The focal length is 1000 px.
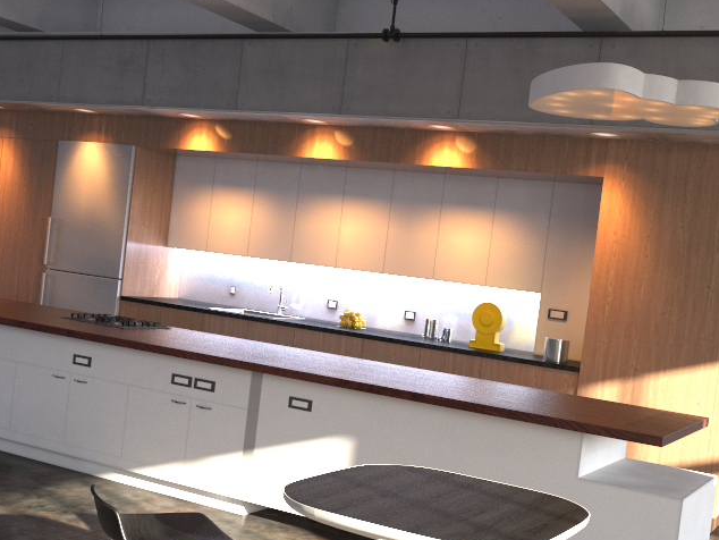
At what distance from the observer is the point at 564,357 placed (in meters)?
7.47

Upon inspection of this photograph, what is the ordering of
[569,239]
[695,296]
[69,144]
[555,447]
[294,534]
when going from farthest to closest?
[69,144], [569,239], [695,296], [294,534], [555,447]

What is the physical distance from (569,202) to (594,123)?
1226mm

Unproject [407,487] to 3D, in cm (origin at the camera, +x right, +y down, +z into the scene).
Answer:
(15, 68, 313)

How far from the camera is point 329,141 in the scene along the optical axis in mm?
8413

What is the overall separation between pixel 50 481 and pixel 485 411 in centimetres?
300

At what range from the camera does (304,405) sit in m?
5.90

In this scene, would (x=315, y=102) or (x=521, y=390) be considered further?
(x=315, y=102)

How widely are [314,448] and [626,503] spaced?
1.85 metres

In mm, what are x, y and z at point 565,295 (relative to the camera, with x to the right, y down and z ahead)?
(1632, 202, 7877)

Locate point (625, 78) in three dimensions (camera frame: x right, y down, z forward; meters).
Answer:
(1.36, -0.98, 5.11)

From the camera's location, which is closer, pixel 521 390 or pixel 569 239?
pixel 521 390

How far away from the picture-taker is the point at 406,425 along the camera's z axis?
5555mm

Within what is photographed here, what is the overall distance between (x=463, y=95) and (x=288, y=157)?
199 cm

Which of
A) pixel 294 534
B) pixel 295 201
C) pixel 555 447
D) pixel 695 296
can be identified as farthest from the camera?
pixel 295 201

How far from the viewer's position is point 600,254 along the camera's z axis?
719 centimetres

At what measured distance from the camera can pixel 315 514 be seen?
9.02 ft

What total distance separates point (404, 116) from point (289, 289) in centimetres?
258

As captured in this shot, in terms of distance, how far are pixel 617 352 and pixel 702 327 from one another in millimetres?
625

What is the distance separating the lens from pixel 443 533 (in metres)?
2.62

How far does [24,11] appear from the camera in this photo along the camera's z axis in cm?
978

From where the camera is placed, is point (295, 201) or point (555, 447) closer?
point (555, 447)

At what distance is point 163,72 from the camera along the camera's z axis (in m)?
8.70
